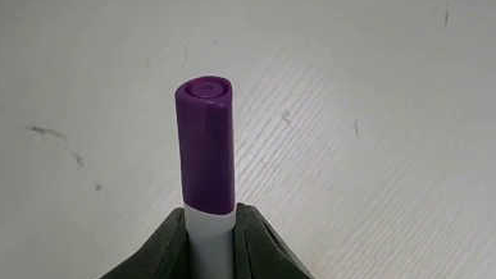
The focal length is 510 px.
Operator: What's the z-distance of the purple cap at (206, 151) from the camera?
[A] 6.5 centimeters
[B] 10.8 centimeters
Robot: [B]
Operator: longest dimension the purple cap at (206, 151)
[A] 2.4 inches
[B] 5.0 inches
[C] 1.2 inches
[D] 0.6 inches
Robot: [C]
